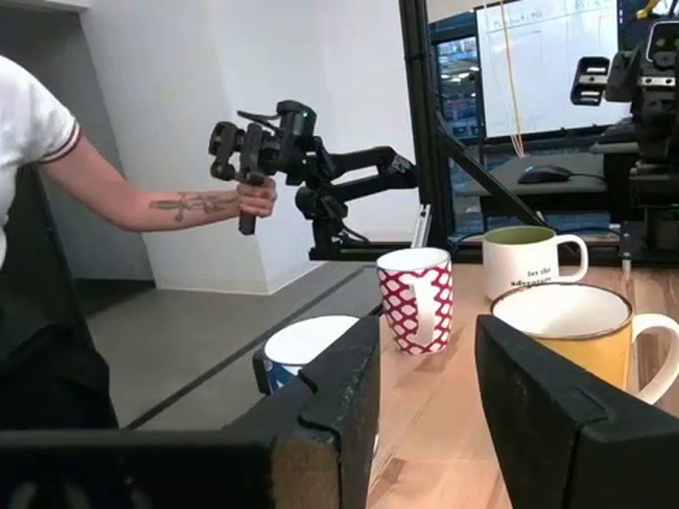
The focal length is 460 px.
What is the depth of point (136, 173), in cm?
347.3
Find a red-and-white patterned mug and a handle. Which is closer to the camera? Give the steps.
Red-and-white patterned mug: pixel (418, 301), depth ≈ 47.8 cm
Handle: pixel (648, 323), depth ≈ 31.4 cm
Compare the depths: 31.4 < 47.8
Closer to the camera: handle
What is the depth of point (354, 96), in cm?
354.5
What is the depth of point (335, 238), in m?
0.942
